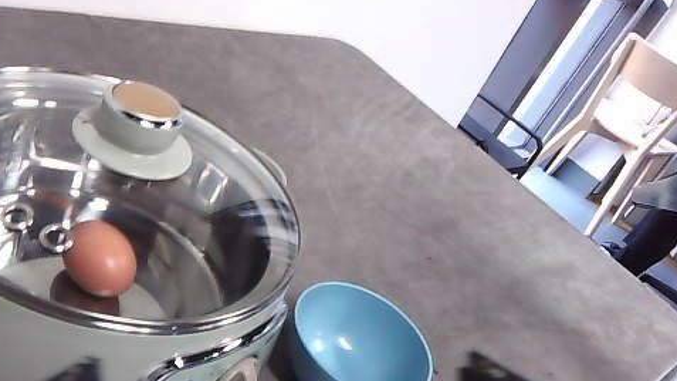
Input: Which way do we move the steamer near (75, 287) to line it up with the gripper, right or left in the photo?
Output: right
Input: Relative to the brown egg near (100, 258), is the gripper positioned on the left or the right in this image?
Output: right
